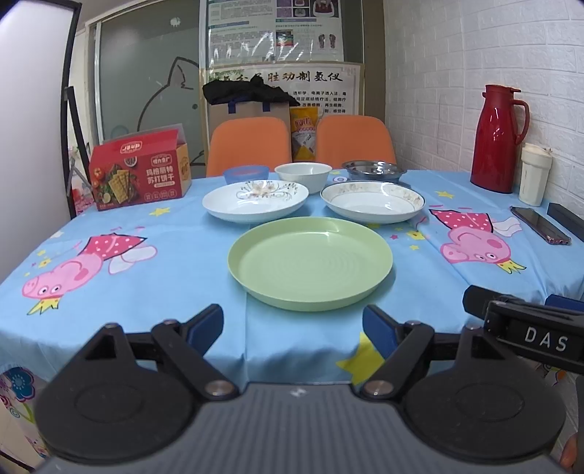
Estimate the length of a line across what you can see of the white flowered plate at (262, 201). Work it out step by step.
Physical size ≈ 16.8 cm
Opposite edges: (204, 207), (308, 196)
Size in the image = √((308 − 204)² + (207 − 196)²) = 105 px
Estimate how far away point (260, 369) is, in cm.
18.8
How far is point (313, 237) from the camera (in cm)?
35.4
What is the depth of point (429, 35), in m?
0.815
